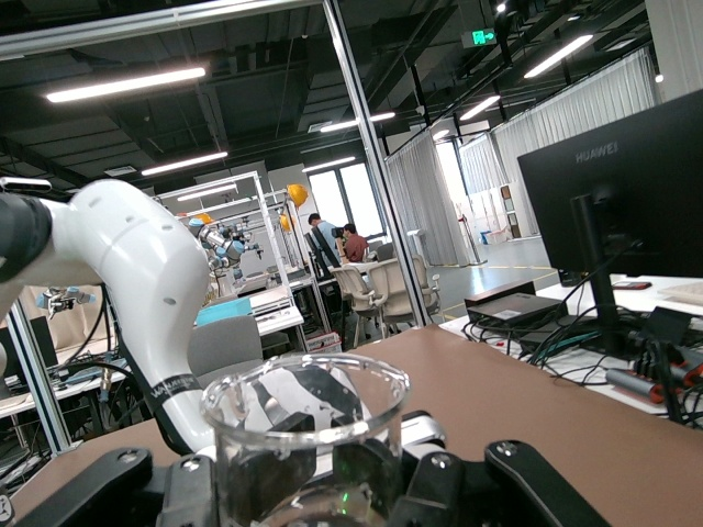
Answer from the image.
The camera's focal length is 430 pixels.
the cup at [307, 439] / the spot at [551, 472] distance: 2.3 inches
the spot at [494, 326] / the spot at [227, 351] distance: 60.3 inches
the spot at [570, 344] / the spot at [575, 264] distance: 7.9 inches
the spot at [614, 388] / the spot at [337, 423] distance: 30.3 inches
the cup at [307, 439] depth from viewpoint: 3.8 inches
